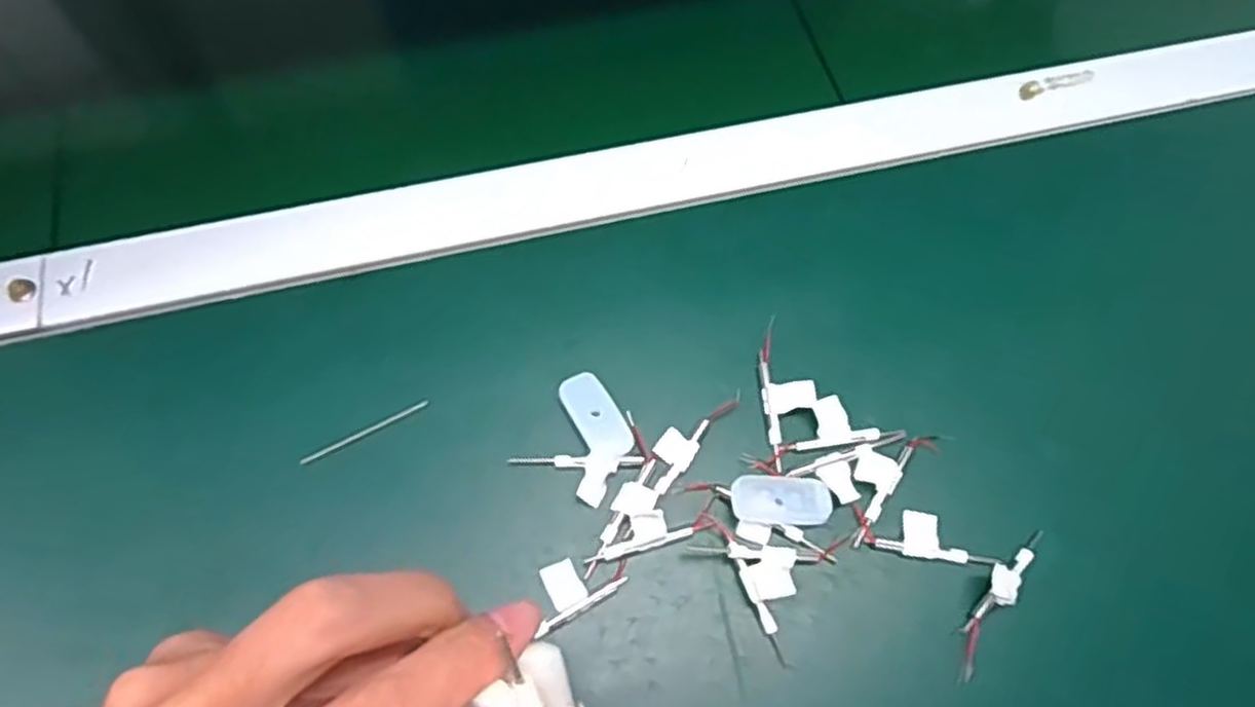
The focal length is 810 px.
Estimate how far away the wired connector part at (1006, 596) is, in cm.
34.0
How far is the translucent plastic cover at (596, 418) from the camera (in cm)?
35.8
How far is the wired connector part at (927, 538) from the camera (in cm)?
35.0
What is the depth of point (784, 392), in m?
0.37
